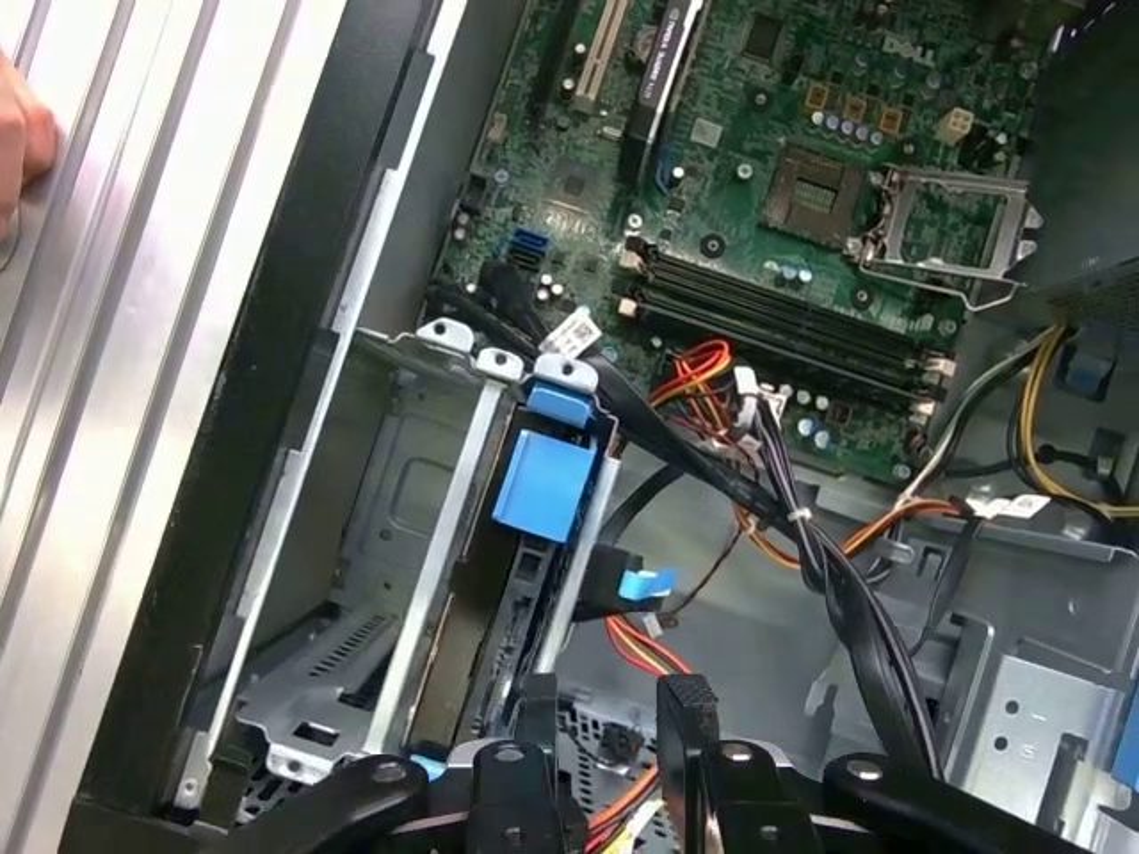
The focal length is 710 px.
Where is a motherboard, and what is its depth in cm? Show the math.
Pixel: (698, 169)
Edges: (503, 78), (1017, 259)
Size in the image = sqrt((1017 - 503)^2 + (259 - 78)^2) = 545 px
Actual size ≈ 24.9 cm
Distance from the camera = focal length * actual size / size in the image = 710 * 24.9 / 545 = 32.4 cm
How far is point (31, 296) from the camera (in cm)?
34.9
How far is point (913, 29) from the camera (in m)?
0.337
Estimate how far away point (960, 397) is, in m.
0.340
